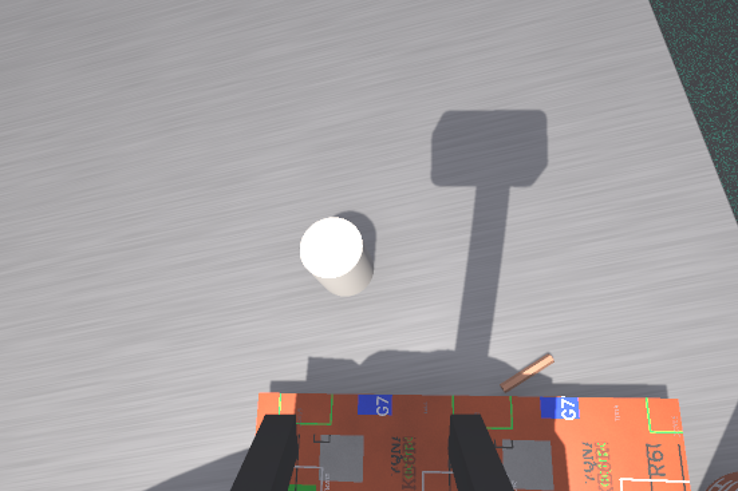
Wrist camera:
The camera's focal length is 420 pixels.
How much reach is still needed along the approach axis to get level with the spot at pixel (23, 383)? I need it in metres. 0.091 metres
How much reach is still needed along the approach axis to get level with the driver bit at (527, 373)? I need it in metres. 0.045 metres
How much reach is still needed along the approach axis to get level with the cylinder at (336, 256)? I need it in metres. 0.061 metres
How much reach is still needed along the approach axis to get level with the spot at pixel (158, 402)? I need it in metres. 0.072 metres
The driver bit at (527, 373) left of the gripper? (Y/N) N
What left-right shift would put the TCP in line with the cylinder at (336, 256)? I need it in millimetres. 19 millimetres to the left
